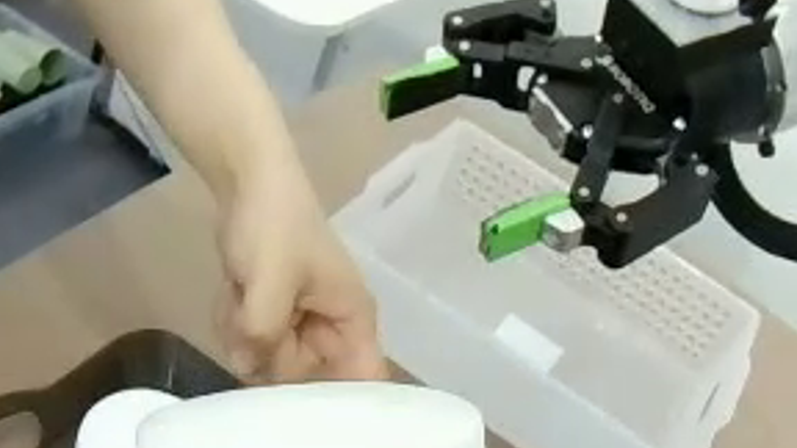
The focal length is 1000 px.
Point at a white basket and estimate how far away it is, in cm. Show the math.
Position in the image: (604, 371)
Opposite edges: (366, 189), (715, 434)
Apparent size = √((715 − 366)² + (434 − 189)²) = 426 px
True size ≈ 29.2 cm
Distance from the camera = focal length × true size / apparent size = 1000 × 29.2 / 426 = 68.5 cm
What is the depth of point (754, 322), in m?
0.694
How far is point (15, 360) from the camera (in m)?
0.600
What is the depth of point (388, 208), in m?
0.734
